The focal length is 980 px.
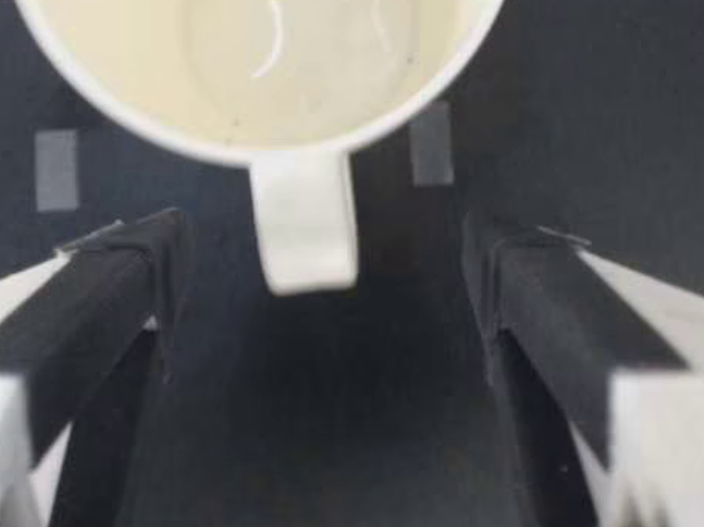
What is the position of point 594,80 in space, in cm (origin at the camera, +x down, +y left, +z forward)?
(-4.2, -5.6, 22.8)

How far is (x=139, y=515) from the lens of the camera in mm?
232

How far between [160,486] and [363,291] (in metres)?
0.07

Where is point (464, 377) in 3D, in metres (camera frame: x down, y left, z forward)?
(0.026, -0.026, 0.229)

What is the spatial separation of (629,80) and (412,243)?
2.47 inches

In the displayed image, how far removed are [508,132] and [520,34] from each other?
0.02m

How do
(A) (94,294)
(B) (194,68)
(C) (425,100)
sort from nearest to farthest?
1. (A) (94,294)
2. (C) (425,100)
3. (B) (194,68)

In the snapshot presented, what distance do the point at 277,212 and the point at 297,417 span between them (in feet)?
0.30

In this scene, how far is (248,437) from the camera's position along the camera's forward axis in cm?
23.1

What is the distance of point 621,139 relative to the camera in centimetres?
22.8

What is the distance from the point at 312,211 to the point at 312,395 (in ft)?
0.29

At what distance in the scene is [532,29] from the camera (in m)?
0.23

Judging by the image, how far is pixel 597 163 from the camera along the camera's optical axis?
22.8 cm

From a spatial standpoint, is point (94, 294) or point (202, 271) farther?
point (202, 271)

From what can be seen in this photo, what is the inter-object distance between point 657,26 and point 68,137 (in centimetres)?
14.0

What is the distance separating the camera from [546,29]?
22.8cm

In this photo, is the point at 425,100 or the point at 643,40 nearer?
the point at 425,100

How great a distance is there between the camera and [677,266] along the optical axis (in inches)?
8.98

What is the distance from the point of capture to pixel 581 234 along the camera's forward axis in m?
0.23

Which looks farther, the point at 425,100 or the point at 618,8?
the point at 618,8

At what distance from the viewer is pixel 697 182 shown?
0.23 meters

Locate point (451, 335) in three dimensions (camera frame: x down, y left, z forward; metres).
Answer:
(0.017, -0.023, 0.229)

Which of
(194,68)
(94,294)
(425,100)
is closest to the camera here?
(94,294)
